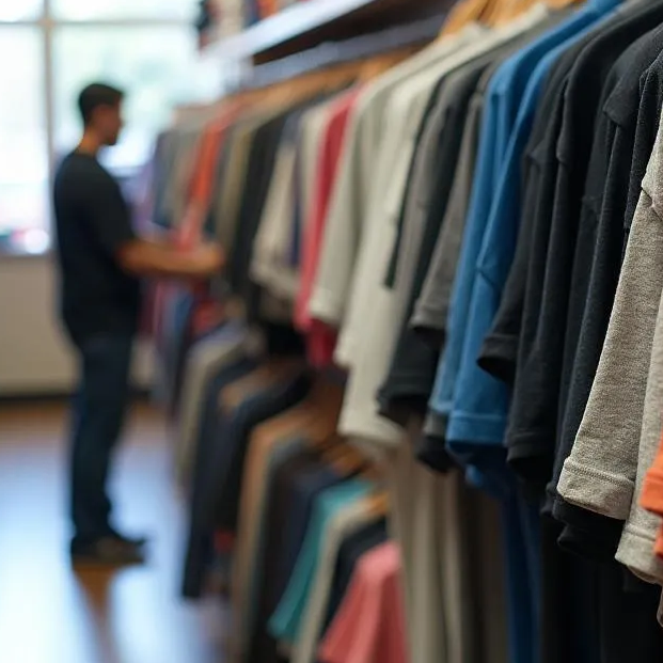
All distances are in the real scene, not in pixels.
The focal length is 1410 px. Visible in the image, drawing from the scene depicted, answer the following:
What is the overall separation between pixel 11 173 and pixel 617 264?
8.10 m

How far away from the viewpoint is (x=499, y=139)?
1649 millimetres

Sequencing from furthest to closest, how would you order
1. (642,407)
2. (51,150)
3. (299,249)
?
(51,150)
(299,249)
(642,407)

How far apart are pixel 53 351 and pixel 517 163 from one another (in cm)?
765

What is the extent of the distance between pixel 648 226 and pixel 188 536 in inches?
123

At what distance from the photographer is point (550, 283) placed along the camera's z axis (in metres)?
1.40

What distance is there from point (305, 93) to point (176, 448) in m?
1.97

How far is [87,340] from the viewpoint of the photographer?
5.36 m

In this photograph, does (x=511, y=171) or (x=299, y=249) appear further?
(x=299, y=249)

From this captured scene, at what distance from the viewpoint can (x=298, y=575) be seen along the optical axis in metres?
3.27

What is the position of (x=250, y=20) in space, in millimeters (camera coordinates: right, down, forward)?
(-326, -1250, 5688)

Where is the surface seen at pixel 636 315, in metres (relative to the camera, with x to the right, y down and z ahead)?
(0.26, -0.01, 1.21)

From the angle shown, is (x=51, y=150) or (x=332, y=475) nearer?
(x=332, y=475)

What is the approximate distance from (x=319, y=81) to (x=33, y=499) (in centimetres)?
309

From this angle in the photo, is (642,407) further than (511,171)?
No

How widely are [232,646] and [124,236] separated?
1569mm

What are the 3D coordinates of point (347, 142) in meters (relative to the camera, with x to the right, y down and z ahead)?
(0.03, -0.32, 2.38)

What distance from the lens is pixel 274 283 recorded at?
3.06 meters

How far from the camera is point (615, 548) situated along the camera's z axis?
1309mm

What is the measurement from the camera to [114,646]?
14.6 ft

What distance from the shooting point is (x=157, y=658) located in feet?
14.3

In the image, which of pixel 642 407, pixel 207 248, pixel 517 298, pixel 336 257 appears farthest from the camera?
pixel 207 248

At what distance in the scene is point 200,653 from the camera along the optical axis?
4387mm
